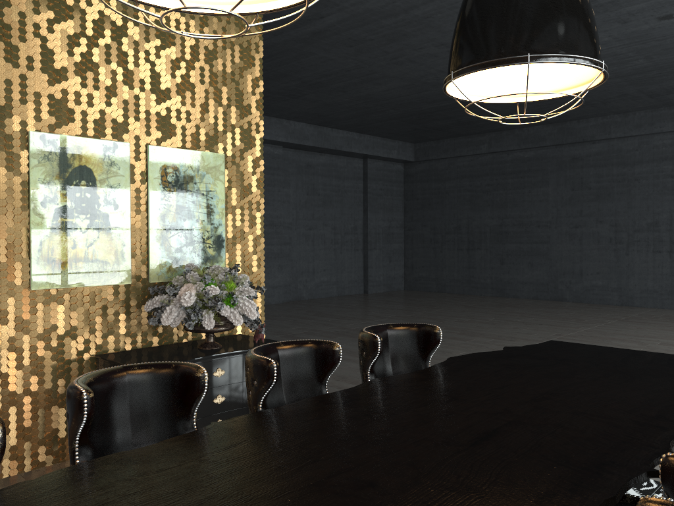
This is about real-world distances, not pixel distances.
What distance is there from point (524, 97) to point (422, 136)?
13647 mm

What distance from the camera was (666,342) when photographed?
28.3 feet

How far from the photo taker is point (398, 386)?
2.55 metres

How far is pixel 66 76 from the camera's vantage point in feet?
13.6

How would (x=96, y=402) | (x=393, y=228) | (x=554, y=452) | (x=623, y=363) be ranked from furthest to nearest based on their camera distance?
(x=393, y=228) → (x=623, y=363) → (x=96, y=402) → (x=554, y=452)

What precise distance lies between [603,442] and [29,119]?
3901 millimetres

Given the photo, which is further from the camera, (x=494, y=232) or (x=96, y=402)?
(x=494, y=232)

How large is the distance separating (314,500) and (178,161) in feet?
12.3

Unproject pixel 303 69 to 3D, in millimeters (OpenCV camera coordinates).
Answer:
(-555, -2904, 9553)

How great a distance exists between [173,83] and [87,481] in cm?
377

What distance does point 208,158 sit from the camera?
4936mm

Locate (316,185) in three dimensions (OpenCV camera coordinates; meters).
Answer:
(-0.54, -1.61, 15.23)

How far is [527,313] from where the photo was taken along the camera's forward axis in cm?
1211

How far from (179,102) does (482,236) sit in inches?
481

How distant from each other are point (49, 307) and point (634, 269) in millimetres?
12530

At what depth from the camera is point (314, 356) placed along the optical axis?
8.82ft

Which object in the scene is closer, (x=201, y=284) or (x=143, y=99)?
(x=201, y=284)

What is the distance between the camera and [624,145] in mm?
13200

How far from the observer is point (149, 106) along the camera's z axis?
4.57 m

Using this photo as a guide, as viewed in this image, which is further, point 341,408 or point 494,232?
point 494,232

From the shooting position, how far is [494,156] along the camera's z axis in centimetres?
1549

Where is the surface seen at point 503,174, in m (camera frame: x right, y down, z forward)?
(4.36, -1.91, 15.31)

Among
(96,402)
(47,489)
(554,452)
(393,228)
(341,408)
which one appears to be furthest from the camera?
(393,228)
